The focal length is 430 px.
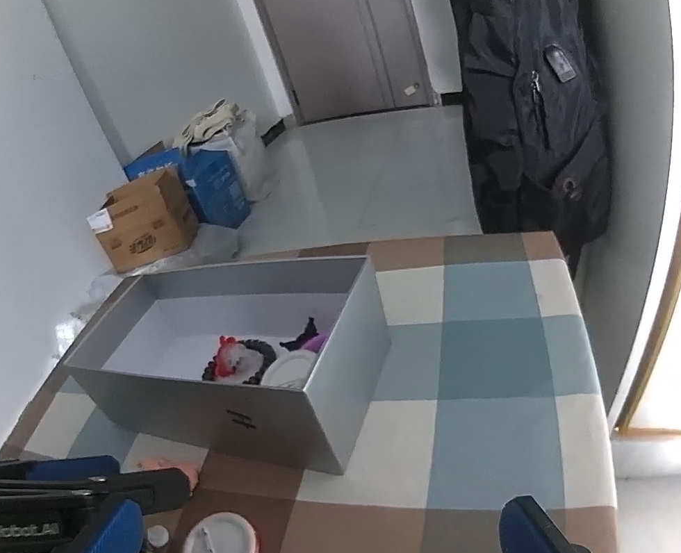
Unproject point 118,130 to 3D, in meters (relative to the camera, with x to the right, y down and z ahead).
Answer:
(-0.777, -0.569, 1.347)

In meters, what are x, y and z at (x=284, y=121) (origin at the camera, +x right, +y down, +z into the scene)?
(-0.342, -1.015, 2.628)

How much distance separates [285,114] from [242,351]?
259.1cm

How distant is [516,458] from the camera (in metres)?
0.17

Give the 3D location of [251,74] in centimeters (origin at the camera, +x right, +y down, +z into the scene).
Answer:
(-49.2, -120.5, 227.8)

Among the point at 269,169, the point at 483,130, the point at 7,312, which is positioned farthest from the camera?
the point at 269,169

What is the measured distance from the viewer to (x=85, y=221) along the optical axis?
1170mm

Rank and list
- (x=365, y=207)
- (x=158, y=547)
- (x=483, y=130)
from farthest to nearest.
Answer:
(x=365, y=207), (x=483, y=130), (x=158, y=547)

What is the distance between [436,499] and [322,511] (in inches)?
2.12

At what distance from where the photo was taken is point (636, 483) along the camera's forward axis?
0.49 metres

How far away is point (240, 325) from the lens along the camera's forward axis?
301 millimetres

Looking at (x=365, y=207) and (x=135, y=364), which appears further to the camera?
(x=365, y=207)

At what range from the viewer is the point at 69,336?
1.02m

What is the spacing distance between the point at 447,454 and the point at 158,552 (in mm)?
159

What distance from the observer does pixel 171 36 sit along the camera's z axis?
1.61 metres

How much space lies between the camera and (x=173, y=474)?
0.526 ft

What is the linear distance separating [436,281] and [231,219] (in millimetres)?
1288

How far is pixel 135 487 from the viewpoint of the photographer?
5.57 inches

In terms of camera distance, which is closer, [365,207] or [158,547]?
[158,547]

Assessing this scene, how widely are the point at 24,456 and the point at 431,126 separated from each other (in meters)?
2.10

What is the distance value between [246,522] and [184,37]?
2080 millimetres

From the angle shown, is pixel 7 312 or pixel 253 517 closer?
pixel 253 517

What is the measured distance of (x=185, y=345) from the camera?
0.32 meters
